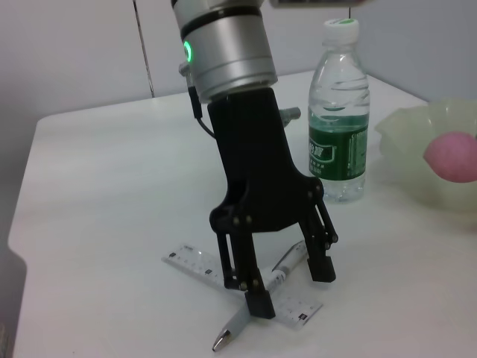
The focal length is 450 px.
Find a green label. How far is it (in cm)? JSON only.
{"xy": [338, 154], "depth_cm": 44.6}
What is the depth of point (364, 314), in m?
0.344
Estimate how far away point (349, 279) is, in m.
0.379
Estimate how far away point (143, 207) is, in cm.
50.6
